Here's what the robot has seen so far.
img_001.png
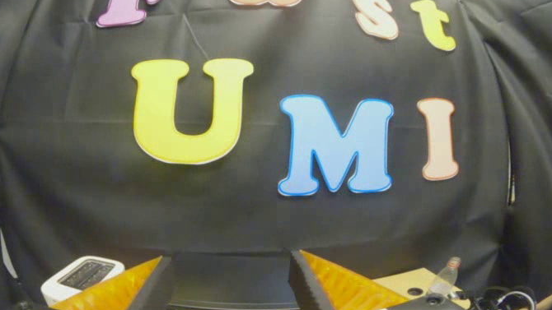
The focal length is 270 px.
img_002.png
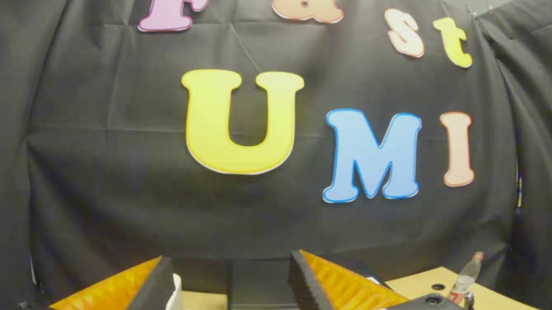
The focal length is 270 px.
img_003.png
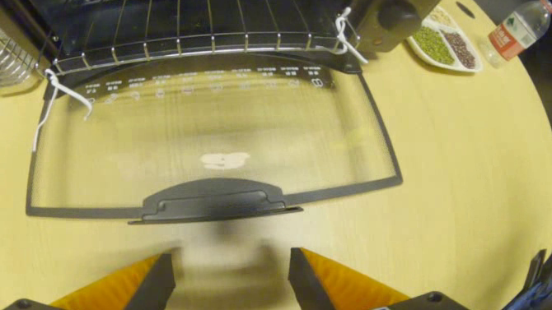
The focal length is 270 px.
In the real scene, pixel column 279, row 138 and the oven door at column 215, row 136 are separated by 5.1cm, point to point.
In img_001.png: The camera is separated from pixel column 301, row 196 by 73.0cm.
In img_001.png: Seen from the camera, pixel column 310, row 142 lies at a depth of 73.0cm.
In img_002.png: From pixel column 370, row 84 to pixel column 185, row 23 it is 64.5cm.
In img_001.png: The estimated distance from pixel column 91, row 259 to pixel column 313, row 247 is 60.8cm.
